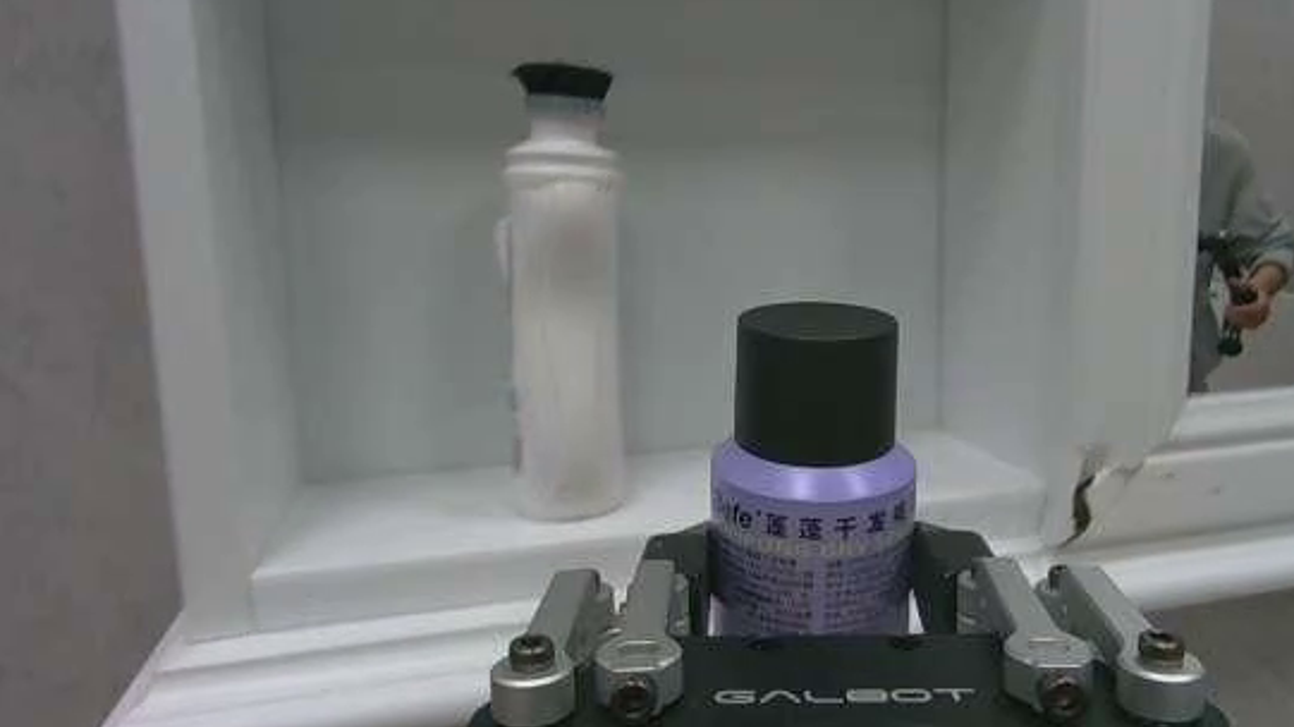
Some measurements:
What's the distance to the white bottle from the camera position?
Answer: About 11.6 inches.
I need the length of the white bottle.
Answer: About 5.7 inches.
teleop here, will the white bottle fit between the pads at 0.7 inches open?
Answer: No.
